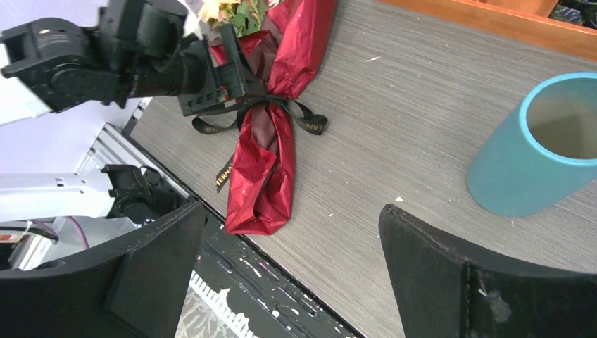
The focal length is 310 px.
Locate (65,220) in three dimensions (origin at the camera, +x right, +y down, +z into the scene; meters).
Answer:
(-0.562, 0.117, 0.738)

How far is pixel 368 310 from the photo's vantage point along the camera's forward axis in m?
0.432

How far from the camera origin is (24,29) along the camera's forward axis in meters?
0.291

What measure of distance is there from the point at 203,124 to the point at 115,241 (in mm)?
547

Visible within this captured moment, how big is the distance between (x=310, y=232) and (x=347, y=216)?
65mm

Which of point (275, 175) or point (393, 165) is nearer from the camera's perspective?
point (393, 165)

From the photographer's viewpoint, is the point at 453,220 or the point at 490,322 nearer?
the point at 490,322

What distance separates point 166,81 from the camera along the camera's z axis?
0.369 m

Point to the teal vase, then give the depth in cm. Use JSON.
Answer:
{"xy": [521, 163], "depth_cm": 24.2}

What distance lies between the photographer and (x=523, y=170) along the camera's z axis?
0.810 ft

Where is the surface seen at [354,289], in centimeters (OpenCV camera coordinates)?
(8.8, 17.1, 44.7)

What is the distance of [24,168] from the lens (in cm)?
66.6

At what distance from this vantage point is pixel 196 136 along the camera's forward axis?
24.78 inches

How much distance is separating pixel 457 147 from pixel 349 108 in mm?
176

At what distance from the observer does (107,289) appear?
2.95 inches

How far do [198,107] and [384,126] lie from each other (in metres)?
0.286

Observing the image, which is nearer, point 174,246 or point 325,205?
point 174,246

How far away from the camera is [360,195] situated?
47.2 cm
